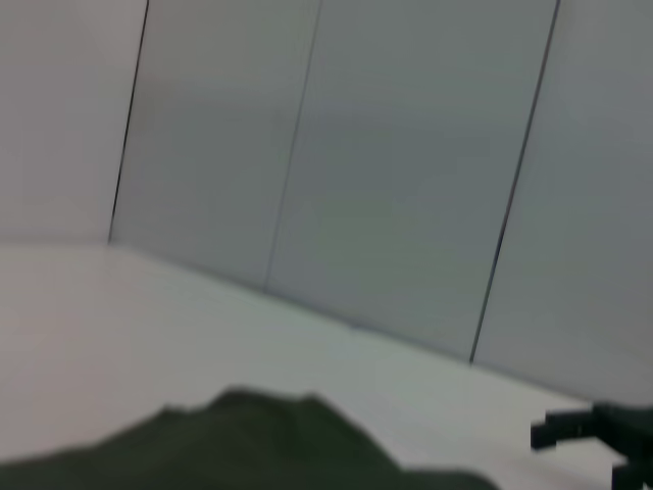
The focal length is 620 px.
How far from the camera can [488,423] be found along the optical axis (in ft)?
2.174

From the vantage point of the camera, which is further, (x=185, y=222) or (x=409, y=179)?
(x=185, y=222)

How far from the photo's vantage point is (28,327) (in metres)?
0.670

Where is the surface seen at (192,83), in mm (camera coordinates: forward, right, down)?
(1135, -231, -303)

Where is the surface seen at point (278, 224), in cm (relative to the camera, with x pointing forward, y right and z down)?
(106.3, -7.1, -4.4)

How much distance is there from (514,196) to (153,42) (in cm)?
72.9

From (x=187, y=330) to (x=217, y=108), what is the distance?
48.7cm

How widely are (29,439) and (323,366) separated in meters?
0.365

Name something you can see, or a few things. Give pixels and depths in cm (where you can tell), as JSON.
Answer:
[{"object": "pale panelled wall", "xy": [408, 183], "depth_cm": 94.1}, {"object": "shirt", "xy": [244, 449]}]

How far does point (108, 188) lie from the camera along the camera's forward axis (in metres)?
1.206

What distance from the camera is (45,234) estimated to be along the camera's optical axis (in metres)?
1.121

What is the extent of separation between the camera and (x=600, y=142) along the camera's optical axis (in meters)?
0.811

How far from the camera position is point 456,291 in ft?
2.973

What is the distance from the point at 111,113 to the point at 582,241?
2.777 feet

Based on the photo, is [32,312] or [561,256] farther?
[561,256]

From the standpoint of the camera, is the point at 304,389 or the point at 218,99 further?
the point at 218,99

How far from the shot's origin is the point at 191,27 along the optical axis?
44.57 inches

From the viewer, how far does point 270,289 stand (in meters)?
1.078
